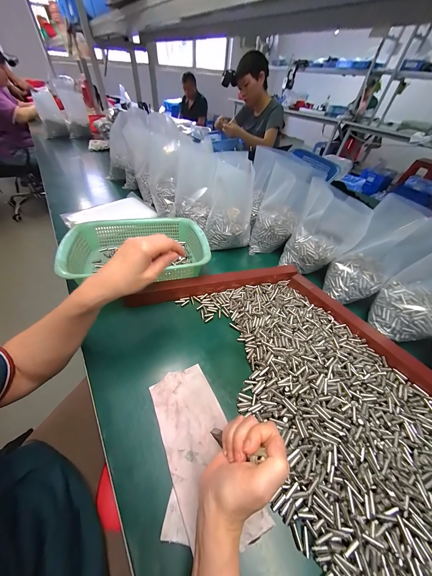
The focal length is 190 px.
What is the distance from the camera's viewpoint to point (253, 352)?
0.346 m

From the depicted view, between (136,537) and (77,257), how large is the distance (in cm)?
45.1

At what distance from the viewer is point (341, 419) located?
0.890ft

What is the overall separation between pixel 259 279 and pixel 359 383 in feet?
0.858

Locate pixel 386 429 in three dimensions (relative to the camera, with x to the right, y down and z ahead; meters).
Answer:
(0.242, 0.201, 0.285)

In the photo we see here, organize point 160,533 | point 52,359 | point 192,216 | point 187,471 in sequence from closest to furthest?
point 160,533
point 187,471
point 52,359
point 192,216

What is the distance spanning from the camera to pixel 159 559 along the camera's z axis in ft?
0.640

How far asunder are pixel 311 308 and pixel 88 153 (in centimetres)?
140.8

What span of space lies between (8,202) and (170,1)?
2425 millimetres

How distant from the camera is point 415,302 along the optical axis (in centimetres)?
36.4

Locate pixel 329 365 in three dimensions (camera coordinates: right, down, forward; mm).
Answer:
(186, 128, 325)

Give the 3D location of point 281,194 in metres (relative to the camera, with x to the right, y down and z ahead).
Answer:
(0.158, -0.227, 0.468)

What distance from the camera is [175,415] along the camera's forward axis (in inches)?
10.88

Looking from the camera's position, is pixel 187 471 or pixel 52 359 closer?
pixel 187 471

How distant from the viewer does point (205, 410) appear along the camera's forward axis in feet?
0.925

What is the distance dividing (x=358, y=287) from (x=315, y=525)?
379 millimetres

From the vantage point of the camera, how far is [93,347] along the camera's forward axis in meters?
0.310

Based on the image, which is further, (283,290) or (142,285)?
(283,290)

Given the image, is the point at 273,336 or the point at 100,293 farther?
the point at 273,336

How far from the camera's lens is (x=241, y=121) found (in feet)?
4.271

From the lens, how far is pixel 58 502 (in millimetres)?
284

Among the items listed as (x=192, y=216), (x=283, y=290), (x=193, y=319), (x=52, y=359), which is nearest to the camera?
(x=52, y=359)

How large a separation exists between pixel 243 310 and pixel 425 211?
0.349 metres
